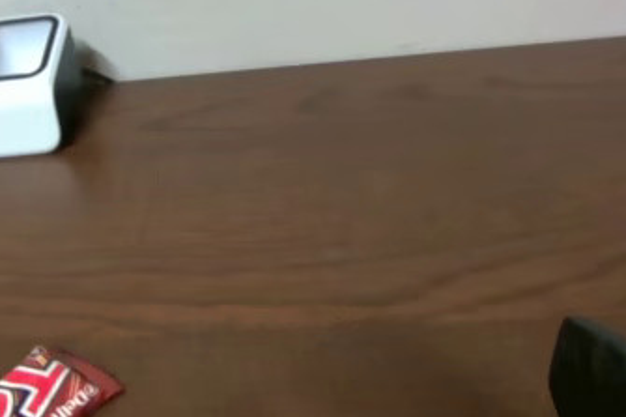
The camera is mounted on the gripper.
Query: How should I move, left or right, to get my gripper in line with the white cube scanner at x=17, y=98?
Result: Left.
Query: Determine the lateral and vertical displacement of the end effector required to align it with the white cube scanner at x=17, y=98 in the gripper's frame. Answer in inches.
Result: Left by 6.8 in and down by 3.2 in.
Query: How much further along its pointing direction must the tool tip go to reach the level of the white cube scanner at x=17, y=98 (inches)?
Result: 14.9 in.
